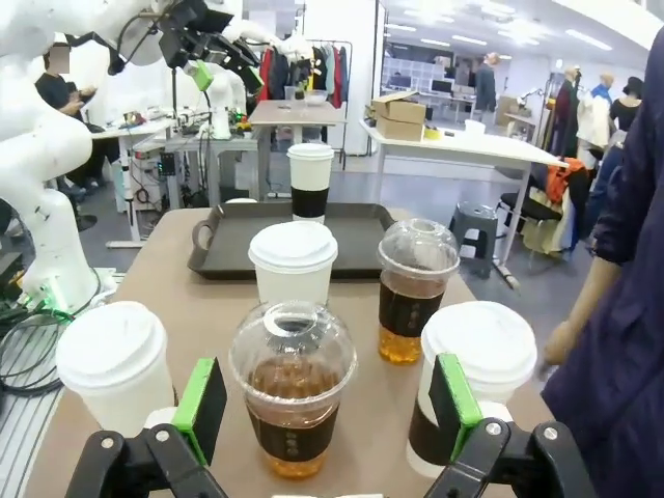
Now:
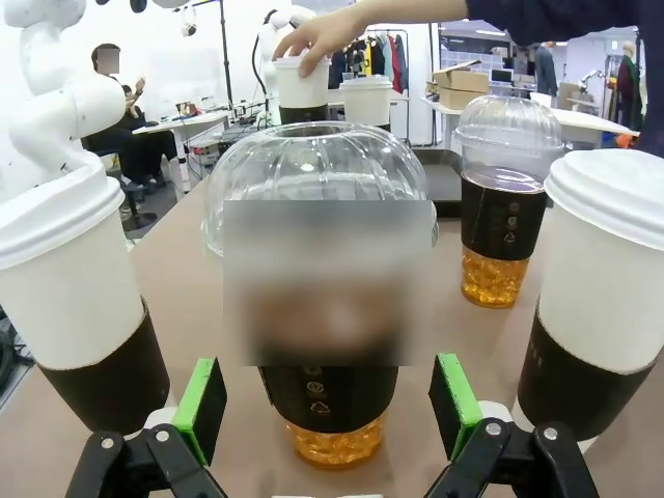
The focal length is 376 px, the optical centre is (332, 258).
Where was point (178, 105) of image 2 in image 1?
[126, 114]
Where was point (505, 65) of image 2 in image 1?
[447, 75]
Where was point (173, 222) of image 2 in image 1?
[143, 271]
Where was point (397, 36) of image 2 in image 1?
[342, 48]
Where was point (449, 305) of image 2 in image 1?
[369, 361]
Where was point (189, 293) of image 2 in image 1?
[172, 347]
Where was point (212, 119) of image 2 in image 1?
[156, 130]
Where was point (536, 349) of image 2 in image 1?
[415, 414]
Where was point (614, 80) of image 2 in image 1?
[553, 101]
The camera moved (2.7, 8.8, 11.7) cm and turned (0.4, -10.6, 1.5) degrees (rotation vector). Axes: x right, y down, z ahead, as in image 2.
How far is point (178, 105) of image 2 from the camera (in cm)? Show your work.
In image 1: (126, 114)
Lens distortion: too large to triangulate
Depth ≈ 200.5 cm
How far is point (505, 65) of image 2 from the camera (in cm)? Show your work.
In image 1: (447, 75)
Lens distortion: too large to triangulate
Depth ≈ 482.9 cm
